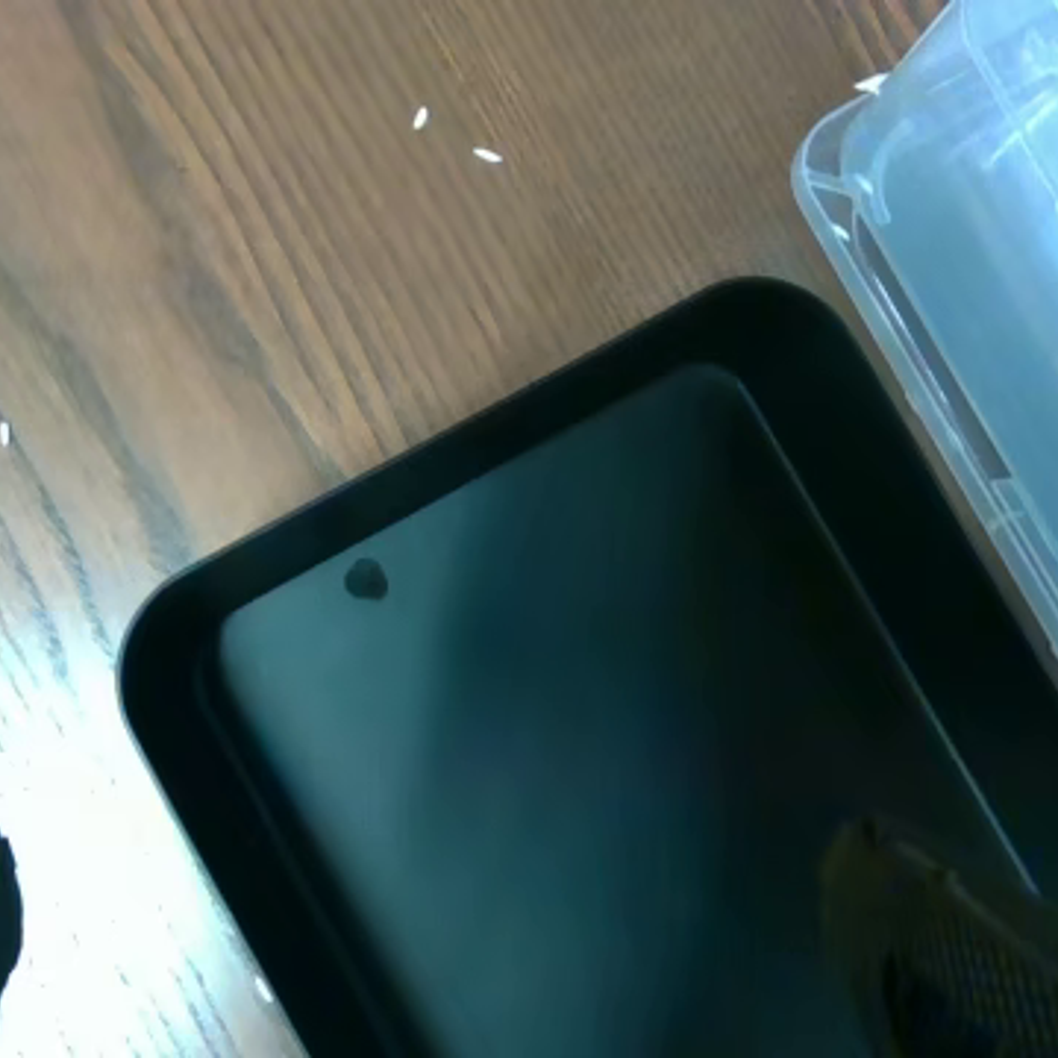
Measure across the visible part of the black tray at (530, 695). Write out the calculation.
Physical span ≈ 19.7 cm
Edge pixels: (287, 1006), (1009, 618)
Apparent span = √((1009 − 287)² + (1006 − 618)²) = 820 px
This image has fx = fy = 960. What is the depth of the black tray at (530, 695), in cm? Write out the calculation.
Distance = focal length × physical span ÷ apparent span = 960 × 19.7 ÷ 820 = 23.1 cm
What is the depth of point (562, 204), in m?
0.269
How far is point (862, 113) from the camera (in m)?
0.272
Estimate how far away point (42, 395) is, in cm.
25.5
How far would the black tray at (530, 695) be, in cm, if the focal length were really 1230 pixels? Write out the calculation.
Distance = focal length × physical span ÷ apparent span = 1230 × 19.7 ÷ 820 = 29.6 cm
